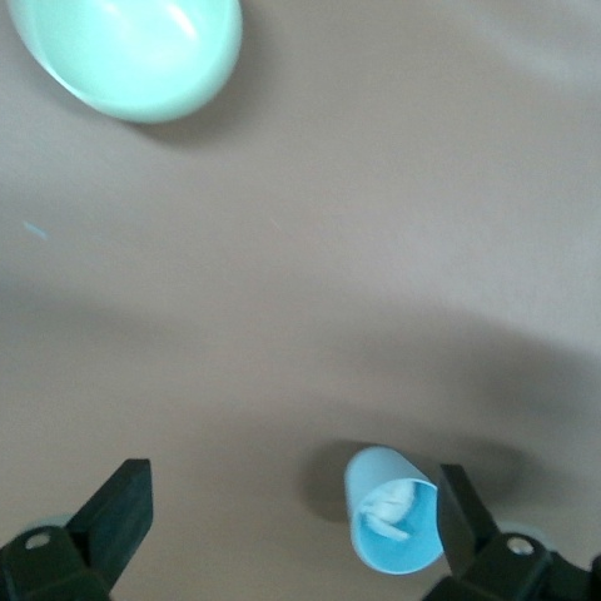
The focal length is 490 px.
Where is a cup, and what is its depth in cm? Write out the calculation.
Position in the image: (390, 495)
Edge pixels: (386, 447), (399, 574)
Size in the image = √((399 − 386)² + (574 − 447)²) = 128 px
Actual size ≈ 10.0 cm
Depth = focal length × actual size / size in the image = 490 × 10.0 / 128 = 38.3 cm
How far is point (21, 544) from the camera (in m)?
0.10
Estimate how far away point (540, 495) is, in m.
0.46
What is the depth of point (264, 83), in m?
0.38
